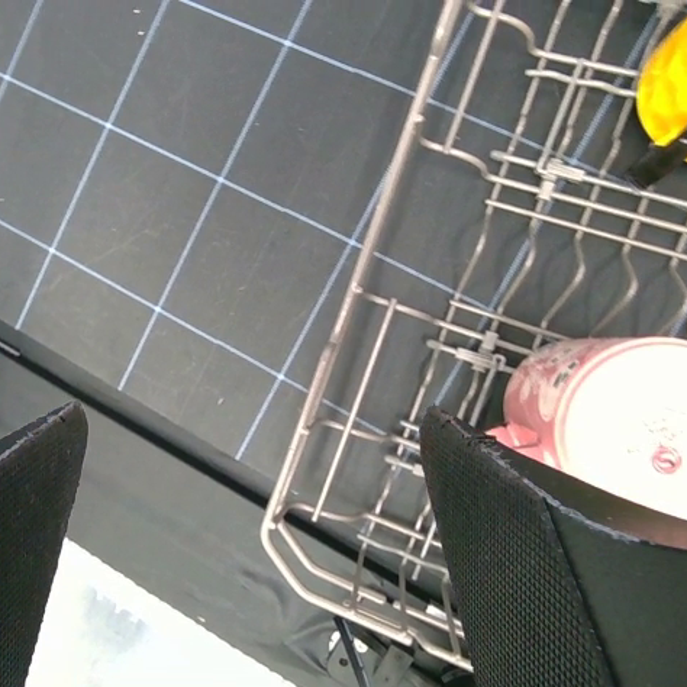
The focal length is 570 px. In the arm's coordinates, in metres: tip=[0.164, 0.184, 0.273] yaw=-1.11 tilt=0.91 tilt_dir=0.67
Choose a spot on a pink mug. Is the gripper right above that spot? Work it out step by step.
Pink mug: pixel (615, 412)
Where the gripper would land: (352, 378)
Offset right in the image ≈ 0.128 m
Offset up in the image ≈ -0.008 m
Image right, in the arm's axes = (cos(yaw), sin(yaw)) = (cos(-1.11), sin(-1.11)) = (0.445, -0.896)
Image up, in the arm's axes = (-sin(yaw), cos(yaw)) = (0.896, 0.445)
Move = offset right × image right + offset up × image up = 0.128 × (0.445, -0.896) + (-0.008) × (0.896, 0.445) = (0.050, -0.118) m
New position = tip + move = (0.164, 0.184) + (0.050, -0.118) = (0.214, 0.066) m
Distance to move = √(0.050² + (-0.118)²) = 0.128 m
Lined up (within 0.02 m)? 0.128 ≥ 0.02, so no
